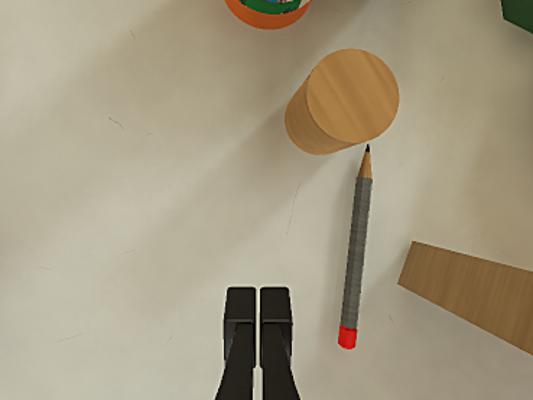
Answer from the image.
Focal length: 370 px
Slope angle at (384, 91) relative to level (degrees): 0°
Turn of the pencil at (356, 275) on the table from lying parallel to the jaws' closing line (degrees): 83°
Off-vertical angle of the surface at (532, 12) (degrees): 0°
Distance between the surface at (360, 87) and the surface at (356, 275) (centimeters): 8 cm
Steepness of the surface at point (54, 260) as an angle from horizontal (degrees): 0°
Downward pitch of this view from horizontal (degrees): 83°
